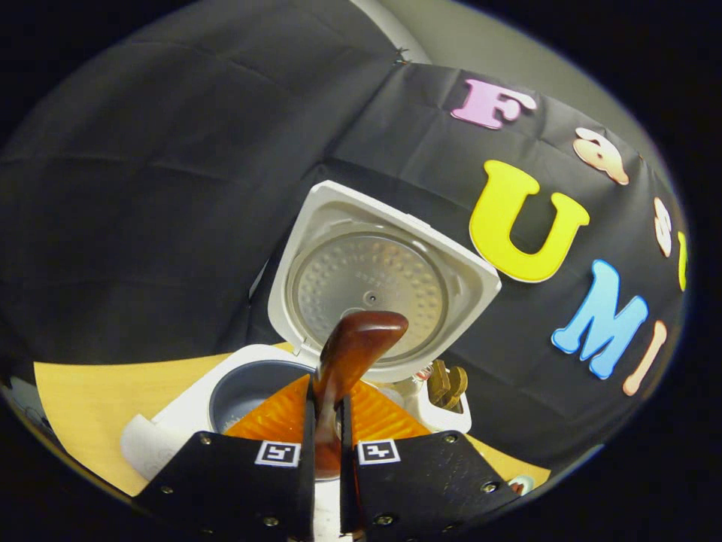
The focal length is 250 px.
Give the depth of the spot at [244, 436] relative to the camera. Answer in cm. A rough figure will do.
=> Roughly 6cm
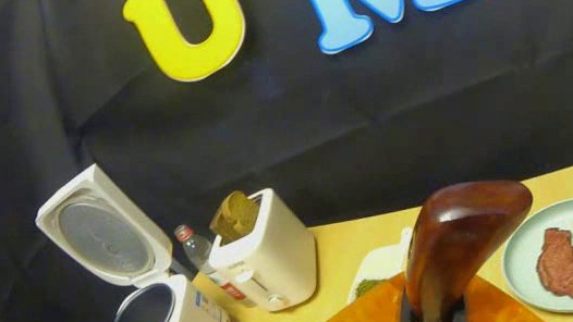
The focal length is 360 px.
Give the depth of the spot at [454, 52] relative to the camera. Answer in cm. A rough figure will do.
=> Roughly 53cm
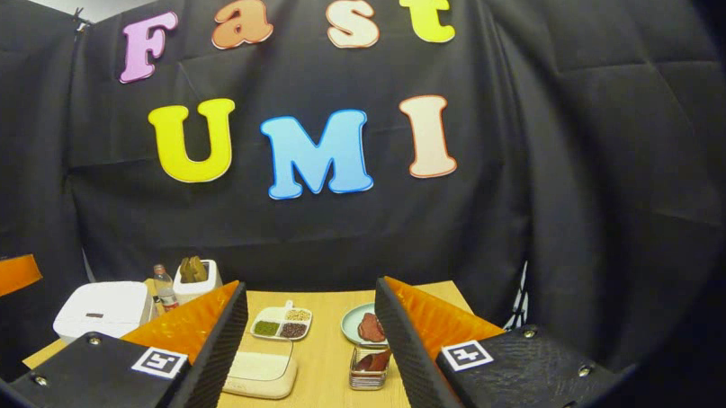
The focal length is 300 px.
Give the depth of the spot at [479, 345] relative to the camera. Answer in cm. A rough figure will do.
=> Roughly 8cm
